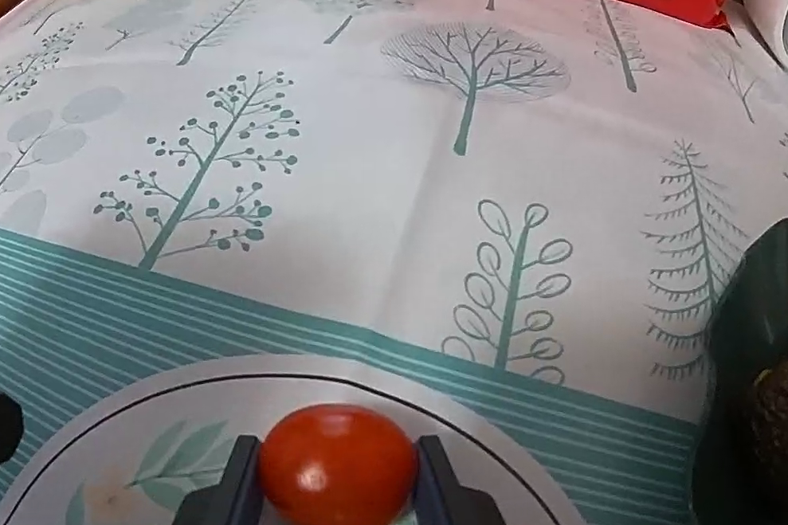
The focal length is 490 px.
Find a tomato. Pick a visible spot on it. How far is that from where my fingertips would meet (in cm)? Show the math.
Where the fingertips would meet: at (341, 455), depth ≈ 12.9 cm
Tomato: at (337, 465), depth ≈ 10.2 cm
Ahead = object depth - fingertip depth = 10.2 - 12.9 = -2.7 cm
Right of the fingertips ≈ -0.1 cm
Down from the fingertips ≈ -0.5 cm
Distance = √(ahead² + right² + down²) = √((-2.7)² + (-0.1)² + (-0.5)²) = 2.7 cm
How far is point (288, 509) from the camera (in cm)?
10.6
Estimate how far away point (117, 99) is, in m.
0.23
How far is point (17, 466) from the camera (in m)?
0.13
